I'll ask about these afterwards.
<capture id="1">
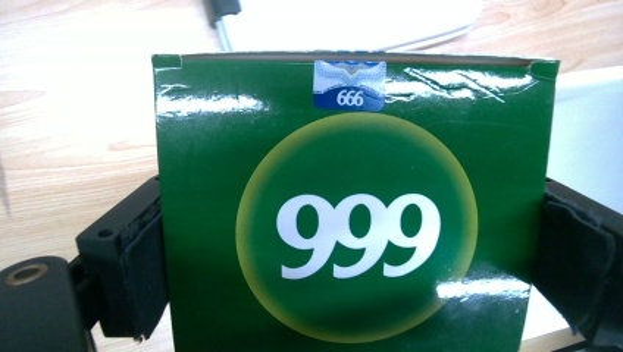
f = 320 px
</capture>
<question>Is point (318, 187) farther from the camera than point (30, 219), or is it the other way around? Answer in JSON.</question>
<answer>{"estimate": "point (30, 219)"}</answer>
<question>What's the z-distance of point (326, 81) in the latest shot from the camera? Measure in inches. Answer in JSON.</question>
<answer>{"estimate_in": 2.7}</answer>
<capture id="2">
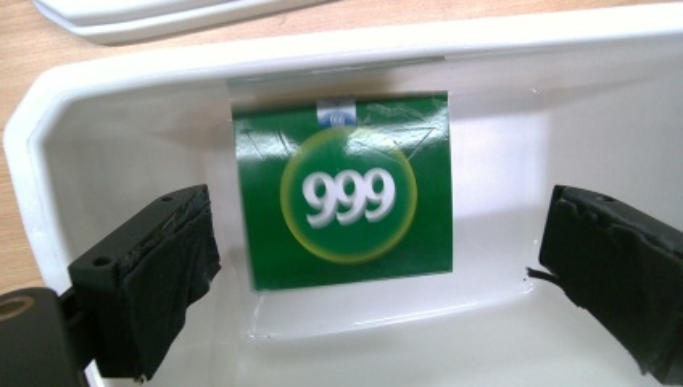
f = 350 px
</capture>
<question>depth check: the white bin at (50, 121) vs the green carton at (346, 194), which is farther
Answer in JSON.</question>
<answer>{"estimate": "green carton"}</answer>
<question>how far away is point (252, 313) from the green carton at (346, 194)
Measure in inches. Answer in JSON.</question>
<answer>{"estimate_in": 5.5}</answer>
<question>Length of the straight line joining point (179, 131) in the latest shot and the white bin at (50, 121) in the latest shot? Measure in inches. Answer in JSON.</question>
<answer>{"estimate_in": 3.7}</answer>
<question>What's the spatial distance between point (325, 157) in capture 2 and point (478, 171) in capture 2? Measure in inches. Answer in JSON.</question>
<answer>{"estimate_in": 5.4}</answer>
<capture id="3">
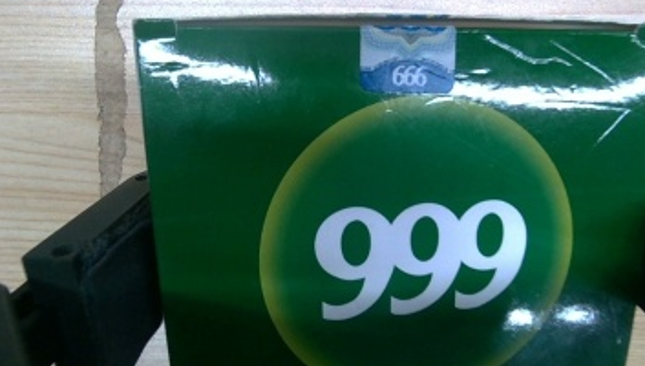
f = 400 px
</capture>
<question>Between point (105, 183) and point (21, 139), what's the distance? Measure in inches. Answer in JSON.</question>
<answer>{"estimate_in": 1.1}</answer>
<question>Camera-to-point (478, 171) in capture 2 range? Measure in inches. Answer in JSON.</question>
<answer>{"estimate_in": 9.0}</answer>
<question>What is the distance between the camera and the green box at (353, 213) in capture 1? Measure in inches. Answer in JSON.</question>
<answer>{"estimate_in": 2.9}</answer>
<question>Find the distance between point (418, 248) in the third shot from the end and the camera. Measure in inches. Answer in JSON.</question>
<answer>{"estimate_in": 2.9}</answer>
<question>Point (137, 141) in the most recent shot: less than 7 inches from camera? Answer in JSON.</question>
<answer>{"estimate": true}</answer>
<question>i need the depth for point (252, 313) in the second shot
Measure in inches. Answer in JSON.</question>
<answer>{"estimate_in": 9.1}</answer>
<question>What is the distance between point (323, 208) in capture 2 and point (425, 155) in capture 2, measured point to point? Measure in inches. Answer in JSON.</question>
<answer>{"estimate_in": 1.8}</answer>
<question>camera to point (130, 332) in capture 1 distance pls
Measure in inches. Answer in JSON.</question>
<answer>{"estimate_in": 2.6}</answer>
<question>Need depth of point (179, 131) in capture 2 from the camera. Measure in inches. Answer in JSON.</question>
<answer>{"estimate_in": 7.0}</answer>
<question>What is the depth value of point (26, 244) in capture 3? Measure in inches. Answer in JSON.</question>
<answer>{"estimate_in": 5.5}</answer>
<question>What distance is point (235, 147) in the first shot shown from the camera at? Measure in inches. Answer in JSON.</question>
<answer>{"estimate_in": 2.7}</answer>
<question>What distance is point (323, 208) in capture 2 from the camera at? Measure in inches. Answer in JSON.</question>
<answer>{"estimate_in": 5.3}</answer>
